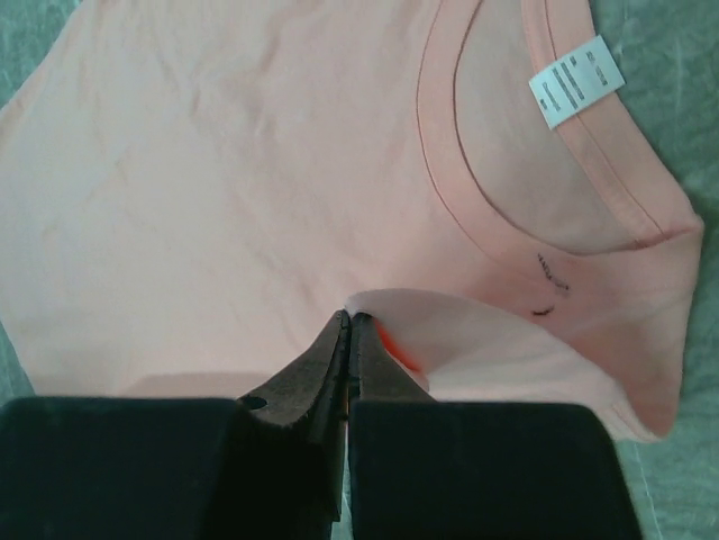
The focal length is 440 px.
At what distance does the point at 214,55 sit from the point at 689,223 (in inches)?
11.51

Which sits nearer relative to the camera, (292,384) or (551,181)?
(292,384)

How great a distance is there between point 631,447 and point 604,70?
0.624 ft

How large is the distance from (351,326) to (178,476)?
0.097 meters

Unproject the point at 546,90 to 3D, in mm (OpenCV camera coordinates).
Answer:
(85, -84, 209)

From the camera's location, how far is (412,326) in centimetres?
16.2

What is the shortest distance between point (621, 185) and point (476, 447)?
21.2cm

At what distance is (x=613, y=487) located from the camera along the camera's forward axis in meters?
0.030

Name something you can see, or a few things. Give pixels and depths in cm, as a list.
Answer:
- white rectangular neck label [575, 81]: 20.3 cm

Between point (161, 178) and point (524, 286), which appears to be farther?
point (161, 178)

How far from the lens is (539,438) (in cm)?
3.2

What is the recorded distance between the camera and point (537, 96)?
0.212m

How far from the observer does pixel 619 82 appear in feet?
0.643

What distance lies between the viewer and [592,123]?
0.204 metres

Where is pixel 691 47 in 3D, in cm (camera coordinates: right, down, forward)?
(13.4, -9.2, 18.2)

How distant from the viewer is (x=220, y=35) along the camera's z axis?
0.940ft

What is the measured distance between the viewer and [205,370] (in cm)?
37.8

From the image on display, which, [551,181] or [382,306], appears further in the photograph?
[551,181]
